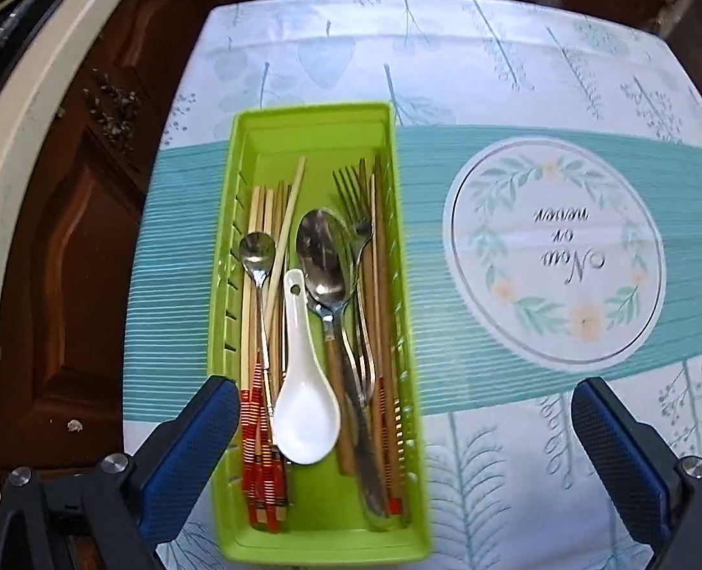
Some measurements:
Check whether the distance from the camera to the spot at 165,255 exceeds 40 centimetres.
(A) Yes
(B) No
B
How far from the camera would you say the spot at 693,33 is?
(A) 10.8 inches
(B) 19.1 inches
B
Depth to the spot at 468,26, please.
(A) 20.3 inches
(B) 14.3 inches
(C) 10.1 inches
B
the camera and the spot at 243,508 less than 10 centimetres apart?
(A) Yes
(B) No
B
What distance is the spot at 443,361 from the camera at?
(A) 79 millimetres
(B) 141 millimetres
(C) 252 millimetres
C
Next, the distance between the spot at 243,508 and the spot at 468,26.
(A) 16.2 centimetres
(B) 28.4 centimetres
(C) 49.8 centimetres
C
